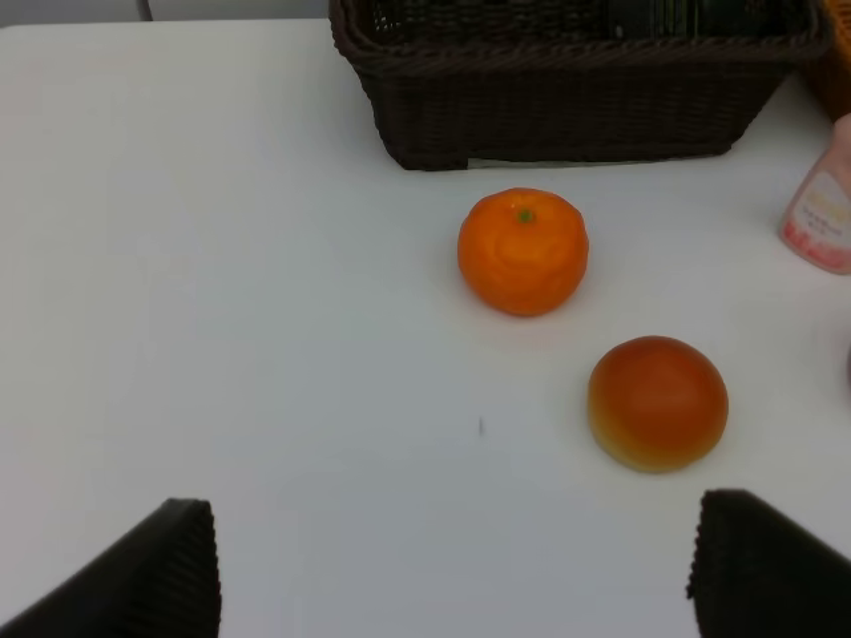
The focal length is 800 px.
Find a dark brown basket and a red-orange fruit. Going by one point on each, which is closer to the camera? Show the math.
Dark brown basket: pixel (571, 118), depth ≈ 47.0 cm
Red-orange fruit: pixel (660, 403), depth ≈ 35.5 cm
Comparison: 35.5 < 47.0
Answer: red-orange fruit
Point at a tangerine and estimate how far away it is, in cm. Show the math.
Position in the image: (524, 249)
Edge pixels: (458, 253), (588, 253)
Span in the image = 588 - 458 = 130 px
Real span ≈ 6.8 cm
Distance = focal length * real span / span in the image = 800 * 6.8 / 130 = 41.8 cm
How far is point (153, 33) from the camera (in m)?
0.581
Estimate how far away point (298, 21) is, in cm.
59.4
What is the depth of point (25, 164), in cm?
49.7
